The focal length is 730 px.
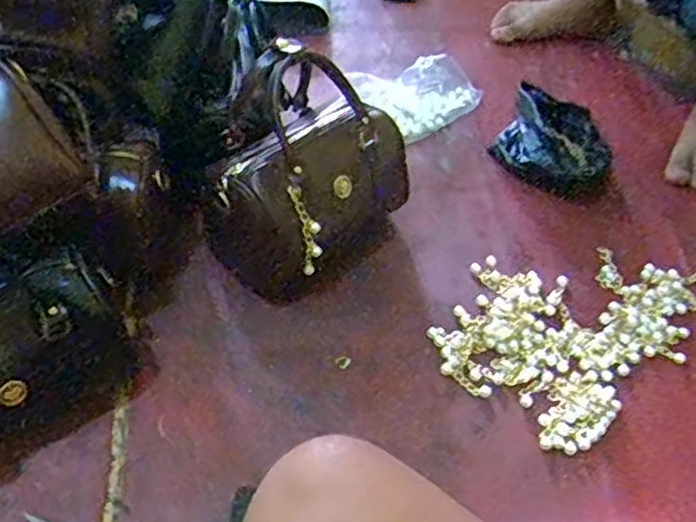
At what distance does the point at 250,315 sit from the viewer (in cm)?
79.4

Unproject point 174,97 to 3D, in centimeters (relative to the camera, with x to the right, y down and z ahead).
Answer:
(-19.1, -18.1, 80.6)

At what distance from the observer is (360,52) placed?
1.256 meters

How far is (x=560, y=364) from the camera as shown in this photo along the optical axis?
0.813 metres

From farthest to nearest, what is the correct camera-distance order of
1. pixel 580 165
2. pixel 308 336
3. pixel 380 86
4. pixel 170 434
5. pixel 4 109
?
pixel 380 86 → pixel 580 165 → pixel 308 336 → pixel 170 434 → pixel 4 109

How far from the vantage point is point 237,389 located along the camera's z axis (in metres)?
0.749

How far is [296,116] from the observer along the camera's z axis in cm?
89.3

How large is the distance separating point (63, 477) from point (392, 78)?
80.3 cm

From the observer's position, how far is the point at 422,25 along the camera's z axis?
133.4cm

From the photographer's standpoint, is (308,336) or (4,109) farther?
(308,336)

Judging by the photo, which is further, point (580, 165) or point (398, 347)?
point (580, 165)

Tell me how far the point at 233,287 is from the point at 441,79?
1.755 feet

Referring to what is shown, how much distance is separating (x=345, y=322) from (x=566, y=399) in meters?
0.249

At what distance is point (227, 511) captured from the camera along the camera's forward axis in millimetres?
656

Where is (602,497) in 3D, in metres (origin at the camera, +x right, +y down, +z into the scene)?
(0.249, 0.231, 0.719)

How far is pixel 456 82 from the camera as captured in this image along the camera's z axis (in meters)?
1.160

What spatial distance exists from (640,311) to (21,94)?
2.335 feet

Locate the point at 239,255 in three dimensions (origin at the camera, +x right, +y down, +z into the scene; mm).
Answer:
(-121, -6, 811)

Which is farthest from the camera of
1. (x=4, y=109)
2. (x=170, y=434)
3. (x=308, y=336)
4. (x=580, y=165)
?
(x=580, y=165)

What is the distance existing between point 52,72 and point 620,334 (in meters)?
0.671

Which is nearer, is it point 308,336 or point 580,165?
point 308,336

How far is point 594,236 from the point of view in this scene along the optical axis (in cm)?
112.6

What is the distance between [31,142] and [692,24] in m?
1.234
